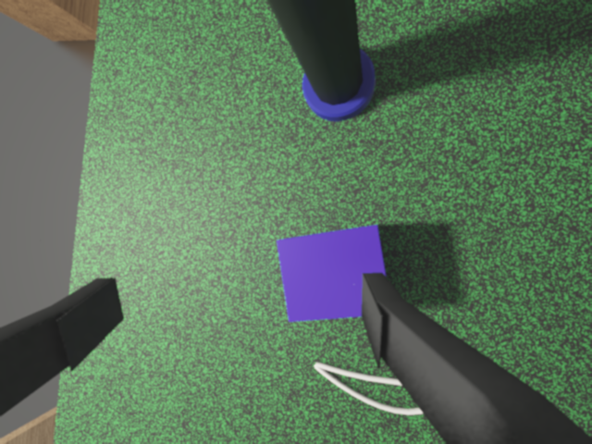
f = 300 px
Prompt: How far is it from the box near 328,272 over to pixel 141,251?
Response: 31.8 cm

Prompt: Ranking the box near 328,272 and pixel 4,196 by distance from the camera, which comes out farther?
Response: Pixel 4,196

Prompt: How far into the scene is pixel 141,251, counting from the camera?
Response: 47.1 cm

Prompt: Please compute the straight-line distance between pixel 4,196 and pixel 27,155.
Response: 28.9 cm

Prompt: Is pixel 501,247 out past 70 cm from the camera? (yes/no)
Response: No

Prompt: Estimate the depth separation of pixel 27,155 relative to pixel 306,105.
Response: 128.0 cm

